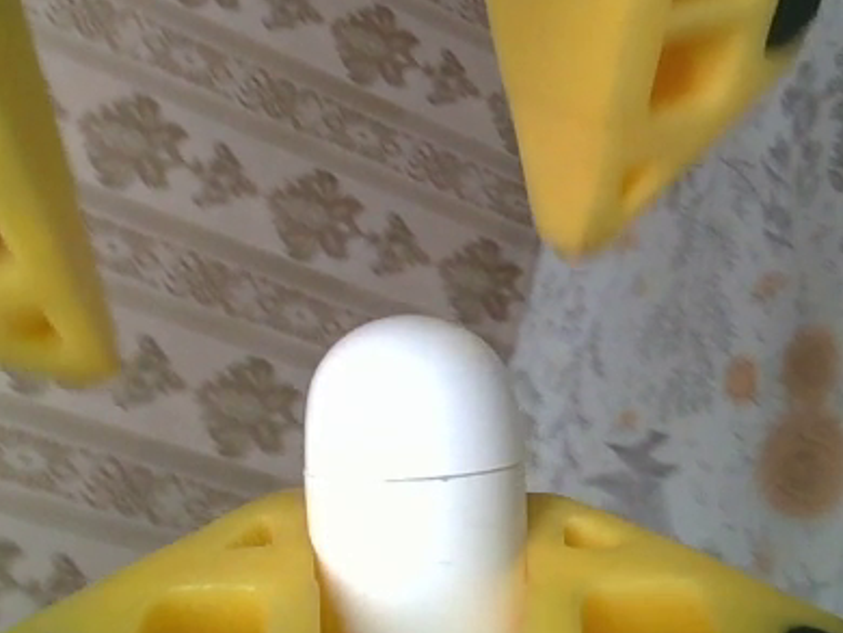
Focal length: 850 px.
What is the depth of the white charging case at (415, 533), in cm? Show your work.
True span ≈ 1.9 cm
Edges: (310, 533), (526, 533)
Span in the image = 526 - 310 = 216 px
Depth = focal length × true span / span in the image = 850 × 1.9 / 216 = 7.5 cm
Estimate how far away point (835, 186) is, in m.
0.38
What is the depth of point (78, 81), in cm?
56.1
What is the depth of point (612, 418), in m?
0.46
